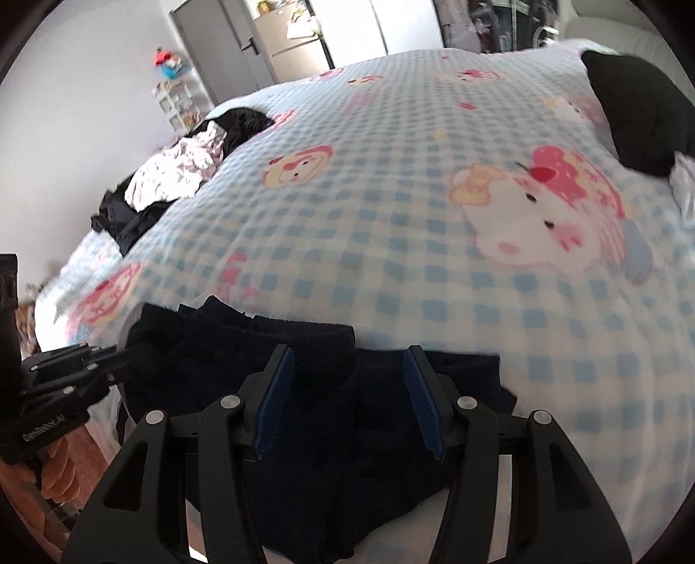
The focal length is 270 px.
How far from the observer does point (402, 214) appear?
21.4 cm

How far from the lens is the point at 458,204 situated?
208mm

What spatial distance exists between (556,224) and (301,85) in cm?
108.5

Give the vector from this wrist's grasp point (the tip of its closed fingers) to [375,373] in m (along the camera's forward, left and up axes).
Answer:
(0.003, -0.015, -0.011)

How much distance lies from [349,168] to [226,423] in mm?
294

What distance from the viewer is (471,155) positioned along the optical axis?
0.823 feet

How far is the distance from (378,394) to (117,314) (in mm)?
313

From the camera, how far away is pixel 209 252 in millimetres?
264

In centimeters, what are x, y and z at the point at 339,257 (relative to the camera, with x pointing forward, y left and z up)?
(19.8, 0.5, 1.8)

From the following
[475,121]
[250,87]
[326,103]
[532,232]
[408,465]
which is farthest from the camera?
[250,87]

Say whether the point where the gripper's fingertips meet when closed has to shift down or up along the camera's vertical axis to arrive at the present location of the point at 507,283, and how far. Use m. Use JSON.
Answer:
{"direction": "up", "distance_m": 0.036}

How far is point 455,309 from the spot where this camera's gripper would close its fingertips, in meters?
0.07

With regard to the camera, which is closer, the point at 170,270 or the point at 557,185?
the point at 557,185

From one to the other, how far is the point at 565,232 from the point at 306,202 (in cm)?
24.5

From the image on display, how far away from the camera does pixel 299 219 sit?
9.78 inches

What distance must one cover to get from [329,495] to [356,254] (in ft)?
0.52

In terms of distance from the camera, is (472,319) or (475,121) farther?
(475,121)

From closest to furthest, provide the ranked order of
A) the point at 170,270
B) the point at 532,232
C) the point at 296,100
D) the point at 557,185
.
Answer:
1. the point at 532,232
2. the point at 557,185
3. the point at 170,270
4. the point at 296,100

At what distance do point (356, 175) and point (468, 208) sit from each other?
0.430 ft

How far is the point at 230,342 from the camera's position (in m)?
0.14

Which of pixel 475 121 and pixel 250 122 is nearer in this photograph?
pixel 475 121

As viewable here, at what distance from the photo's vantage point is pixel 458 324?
13.7 cm

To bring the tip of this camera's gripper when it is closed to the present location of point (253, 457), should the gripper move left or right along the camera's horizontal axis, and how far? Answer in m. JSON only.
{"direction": "left", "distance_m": 0.027}

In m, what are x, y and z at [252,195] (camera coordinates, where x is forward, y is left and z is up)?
(0.327, 0.124, 0.116)

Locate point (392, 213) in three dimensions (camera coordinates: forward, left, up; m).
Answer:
(0.218, -0.040, 0.058)

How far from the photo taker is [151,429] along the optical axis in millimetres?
54

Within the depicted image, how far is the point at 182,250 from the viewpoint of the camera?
28.2 centimetres
